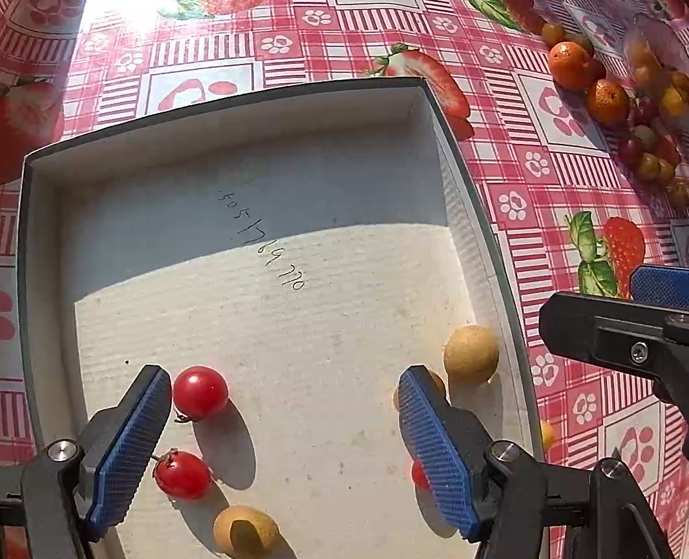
Question: Between the spot at pixel [284, 50] and the spot at pixel [158, 462], what's closest to the camera?
Answer: the spot at pixel [158, 462]

Question: Could you check which is nearer to the camera, the spot at pixel [298, 223] or the spot at pixel [498, 155]?
Answer: the spot at pixel [298, 223]

Question: Tell me whether the spot at pixel [241, 346] is closer to the camera than the spot at pixel [527, 239].
Answer: yep

Question: Give the 3D distance separating the spot at pixel [527, 239] and the spot at pixel [158, 462]. Give it in metres.
Answer: roughly 0.213 meters

Question: Estimate the real-world distance between the spot at pixel [241, 346] and the spot at pixel [298, 223]. Give it in metres.
Answer: roughly 0.062 meters

